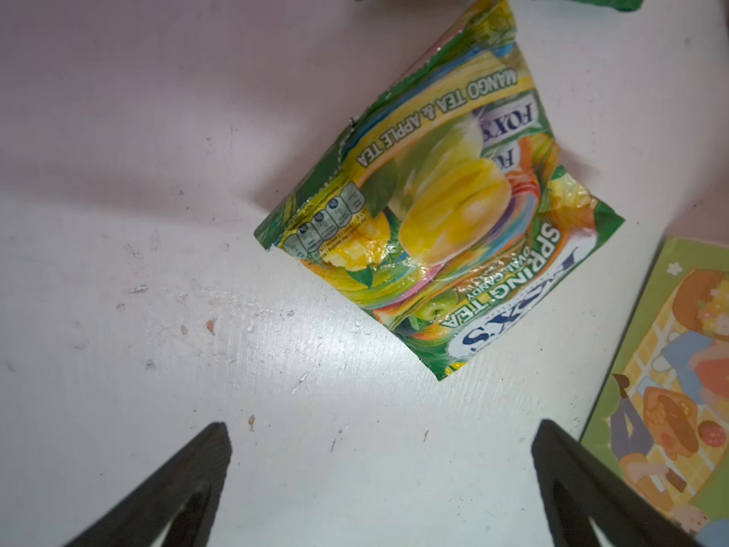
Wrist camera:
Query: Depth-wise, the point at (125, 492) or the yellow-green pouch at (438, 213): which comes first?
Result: yellow-green pouch at (438, 213)
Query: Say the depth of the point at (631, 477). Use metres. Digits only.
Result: 0.219
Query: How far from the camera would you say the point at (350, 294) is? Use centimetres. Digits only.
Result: 14.3
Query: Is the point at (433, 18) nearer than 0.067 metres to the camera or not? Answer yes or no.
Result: no
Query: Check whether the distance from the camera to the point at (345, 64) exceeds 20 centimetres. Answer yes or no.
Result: no
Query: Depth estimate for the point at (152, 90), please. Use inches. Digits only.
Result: 4.8
